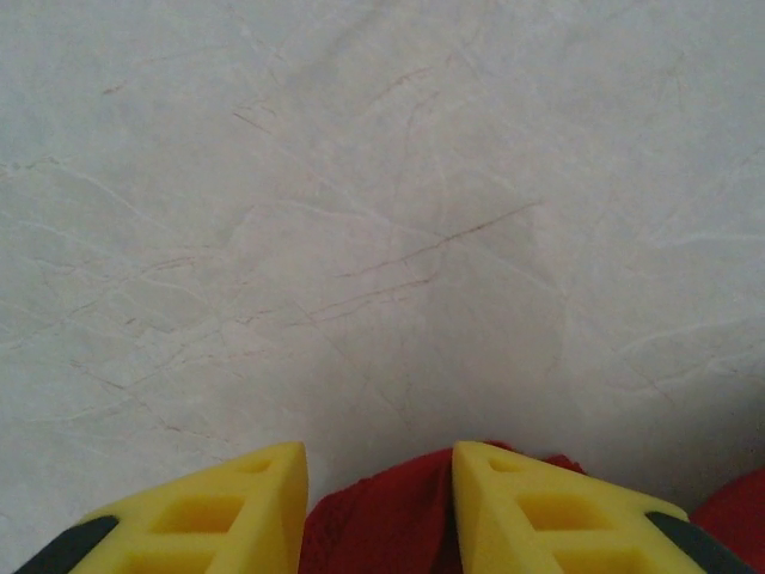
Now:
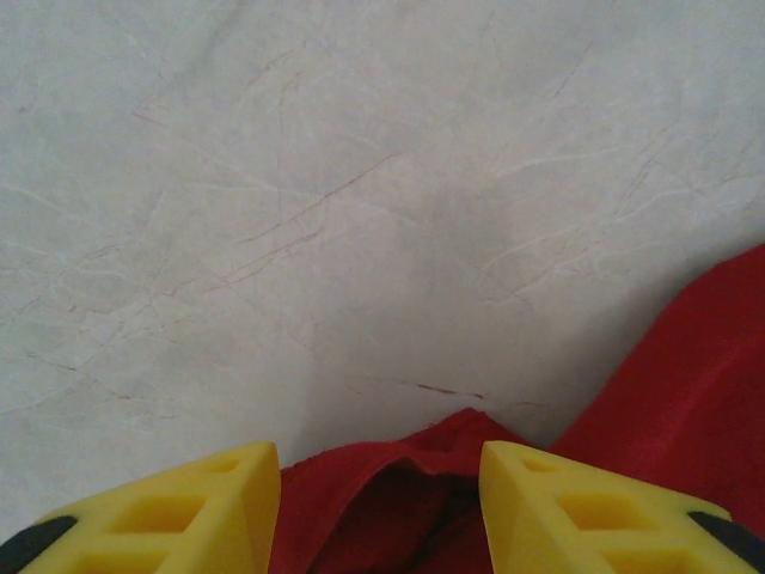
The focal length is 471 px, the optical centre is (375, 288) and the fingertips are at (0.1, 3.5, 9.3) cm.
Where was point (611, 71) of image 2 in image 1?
out of view
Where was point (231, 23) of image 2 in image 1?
[364, 25]
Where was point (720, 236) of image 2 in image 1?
out of view
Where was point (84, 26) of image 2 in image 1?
[192, 8]
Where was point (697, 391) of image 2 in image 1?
out of view
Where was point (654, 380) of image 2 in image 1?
out of view
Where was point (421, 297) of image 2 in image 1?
[540, 372]
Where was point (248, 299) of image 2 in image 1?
[334, 343]
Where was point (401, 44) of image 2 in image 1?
[563, 77]
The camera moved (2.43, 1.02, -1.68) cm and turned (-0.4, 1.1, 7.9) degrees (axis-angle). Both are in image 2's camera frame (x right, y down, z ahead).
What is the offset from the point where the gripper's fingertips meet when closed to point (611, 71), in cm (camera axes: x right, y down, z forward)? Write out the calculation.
In image 1: out of view, so can't triangulate
Depth by eye ~ 10.7 cm
Right of the camera = (x - centre x) * depth / focal length = (611 - 375) * 10.7 / 471 = 5.4 cm
Down from the camera = (y - centre y) * depth / focal length = (71 - 288) * 10.7 / 471 = -4.9 cm
Offset = (right, down, depth) - fingertips = (5.4, -4.9, 10.7) - (0.1, 3.5, 9.3) = (5.3, -8.4, 1.4) cm
Would the fingertips close on that exact spot? no
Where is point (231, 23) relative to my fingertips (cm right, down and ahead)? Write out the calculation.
In image 1: (364, 25)
Lens distortion: small
Corrected for the turn = (364, 25) rotated by (0.4, -1.1, -7.9) degrees = (318, 25)
Parallax in x = 318 - 231 = 87 px
Pixels from centre = 318 - 375 = -57 px
Depth = (focal length * move right - pixels from centre * move ahead) / parallax = (471 * 2.43 - (-57) * (-1.68)) / 87 = (1144.53 - 95.76) / 87 = 1048.77 / 87 = 12.1 cm
Right of the camera = (x - centre x) * depth / focal length = (231 - 375) * 12.1 / 471 = -3.7 cm
Down from the camera = (y - centre y) * depth / focal length = (23 - 288) * 12.1 / 471 = -6.8 cm
Offset = (right, down, depth) - fingertips = (-3.7, -6.8, 12.1) - (0.1, 3.5, 9.3) = (-3.8, -10.3, 2.8) cm
Would the fingertips close on that exact spot? no
